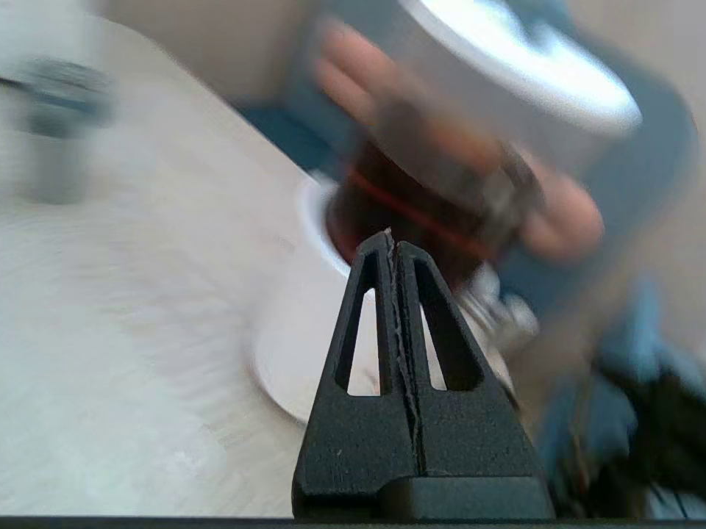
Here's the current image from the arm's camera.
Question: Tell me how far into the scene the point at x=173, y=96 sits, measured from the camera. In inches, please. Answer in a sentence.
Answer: Measured from the camera, the point at x=173, y=96 is 39.1in away.

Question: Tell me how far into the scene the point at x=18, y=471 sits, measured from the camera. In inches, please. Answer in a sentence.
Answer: Measured from the camera, the point at x=18, y=471 is 17.0in away.

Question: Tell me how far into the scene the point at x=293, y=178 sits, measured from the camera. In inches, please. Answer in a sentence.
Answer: Measured from the camera, the point at x=293, y=178 is 36.8in away.

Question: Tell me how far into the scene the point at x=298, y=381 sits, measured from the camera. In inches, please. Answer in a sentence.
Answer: Measured from the camera, the point at x=298, y=381 is 21.1in away.

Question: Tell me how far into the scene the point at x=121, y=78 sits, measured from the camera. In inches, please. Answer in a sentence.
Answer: Measured from the camera, the point at x=121, y=78 is 38.0in away.

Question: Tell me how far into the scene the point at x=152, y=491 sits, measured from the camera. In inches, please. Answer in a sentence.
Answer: Measured from the camera, the point at x=152, y=491 is 18.3in away.

